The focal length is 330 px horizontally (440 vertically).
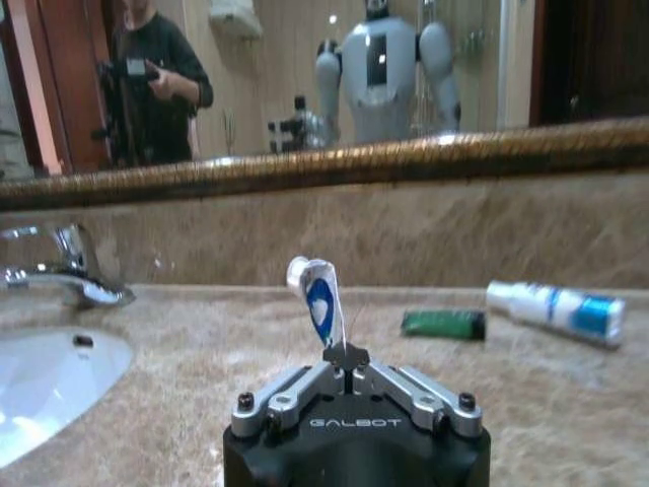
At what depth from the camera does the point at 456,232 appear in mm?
496

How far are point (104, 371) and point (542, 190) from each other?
2.028ft

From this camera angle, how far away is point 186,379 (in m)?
0.386

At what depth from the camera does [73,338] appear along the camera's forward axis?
55.0cm

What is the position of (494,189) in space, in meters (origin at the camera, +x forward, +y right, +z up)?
(0.473, 0.244, 0.068)

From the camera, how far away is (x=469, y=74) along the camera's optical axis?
7.960 ft

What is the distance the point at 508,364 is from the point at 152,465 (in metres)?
0.354

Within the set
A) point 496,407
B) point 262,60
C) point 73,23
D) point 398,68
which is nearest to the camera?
point 496,407

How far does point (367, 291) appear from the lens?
0.542 m

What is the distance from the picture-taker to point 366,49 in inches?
46.66

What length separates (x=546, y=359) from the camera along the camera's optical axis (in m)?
0.349

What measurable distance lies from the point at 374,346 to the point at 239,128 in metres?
2.378

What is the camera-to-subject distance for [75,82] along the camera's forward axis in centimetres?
203.8

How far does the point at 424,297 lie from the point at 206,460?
34.4 cm

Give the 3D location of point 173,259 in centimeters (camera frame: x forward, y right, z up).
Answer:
(64.9, -29.8, -1.1)

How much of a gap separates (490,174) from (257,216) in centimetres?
37.8

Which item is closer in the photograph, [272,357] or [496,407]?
[496,407]

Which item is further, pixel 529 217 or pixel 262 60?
pixel 262 60

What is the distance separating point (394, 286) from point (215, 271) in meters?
0.333

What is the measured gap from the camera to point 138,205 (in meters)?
0.662

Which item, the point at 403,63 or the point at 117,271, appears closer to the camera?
the point at 117,271

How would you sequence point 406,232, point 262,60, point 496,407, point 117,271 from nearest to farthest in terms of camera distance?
point 496,407, point 406,232, point 117,271, point 262,60

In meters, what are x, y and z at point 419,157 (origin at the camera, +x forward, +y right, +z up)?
(0.488, 0.140, 0.105)
